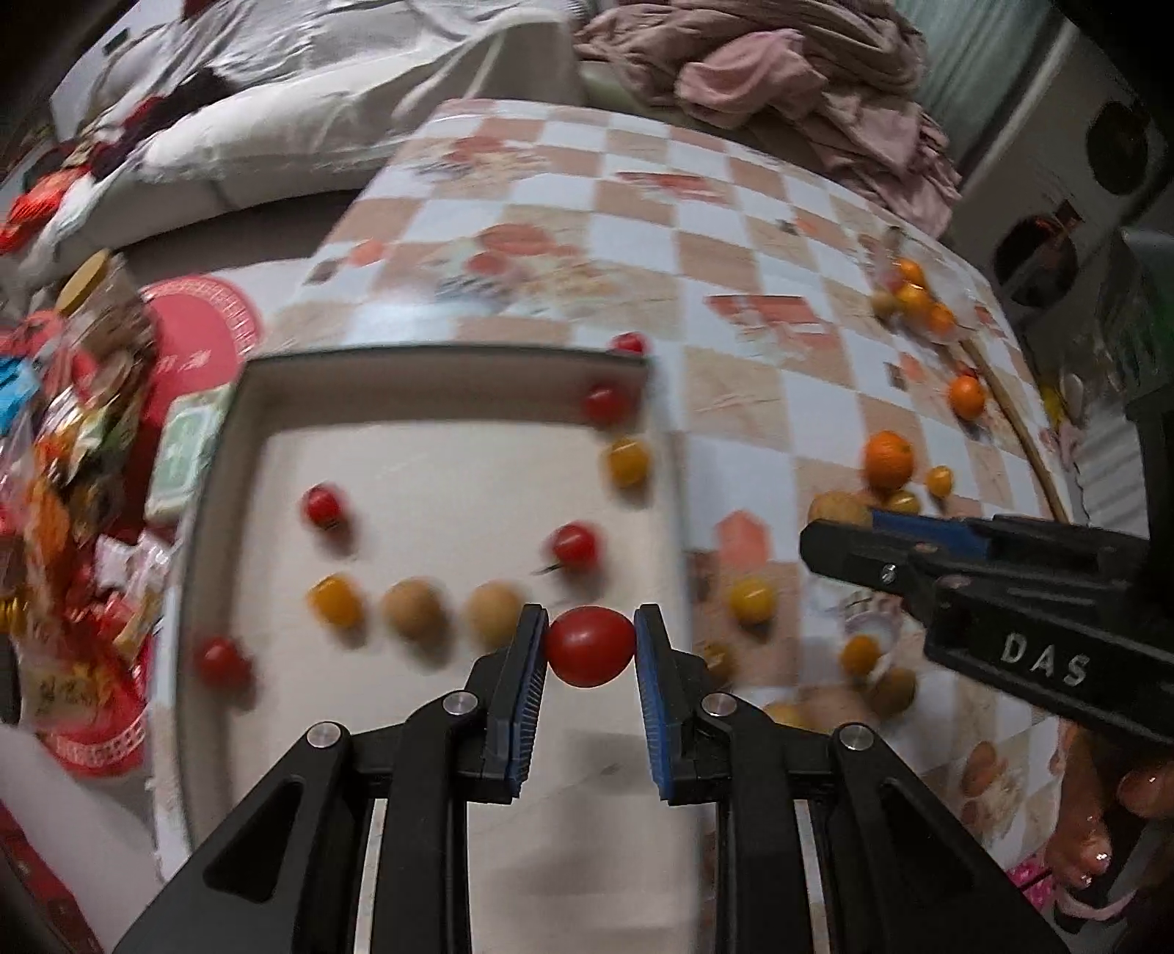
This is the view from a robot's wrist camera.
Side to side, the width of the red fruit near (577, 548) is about 2.1 cm.
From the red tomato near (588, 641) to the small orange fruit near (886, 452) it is 21.6 cm.
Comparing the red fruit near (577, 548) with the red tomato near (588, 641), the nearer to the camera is the red tomato.
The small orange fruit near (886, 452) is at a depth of 22.2 cm.
